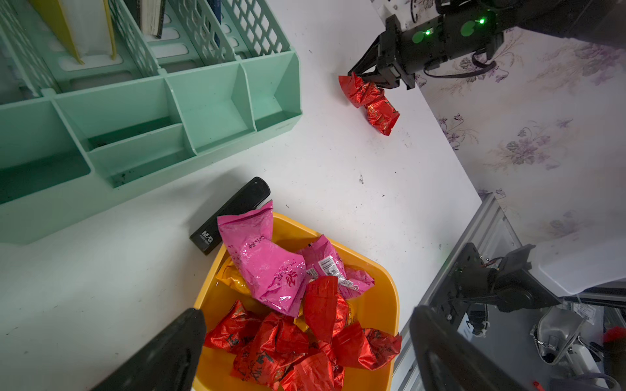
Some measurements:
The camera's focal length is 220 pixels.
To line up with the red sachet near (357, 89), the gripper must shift right.
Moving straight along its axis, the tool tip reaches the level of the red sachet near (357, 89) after 38.1 centimetres.
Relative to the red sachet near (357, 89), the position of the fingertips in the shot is lower.
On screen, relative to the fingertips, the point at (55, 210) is higher.
